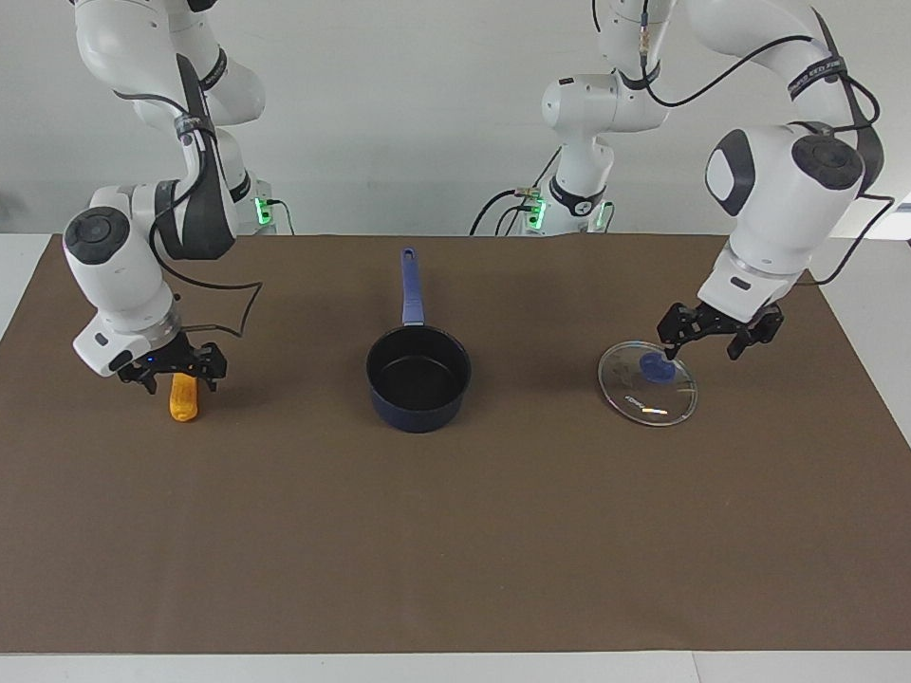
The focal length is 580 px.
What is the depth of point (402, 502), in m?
0.899
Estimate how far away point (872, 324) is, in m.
1.122
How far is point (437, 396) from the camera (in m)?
1.009
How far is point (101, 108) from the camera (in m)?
1.684
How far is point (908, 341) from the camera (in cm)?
110.6
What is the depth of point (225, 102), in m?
1.104
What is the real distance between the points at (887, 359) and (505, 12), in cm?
115.2
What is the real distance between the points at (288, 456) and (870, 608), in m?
0.871
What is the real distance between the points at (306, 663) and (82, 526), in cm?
39.2
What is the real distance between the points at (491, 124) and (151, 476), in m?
1.389
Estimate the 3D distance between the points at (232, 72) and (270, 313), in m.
0.453
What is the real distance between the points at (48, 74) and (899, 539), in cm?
211.9
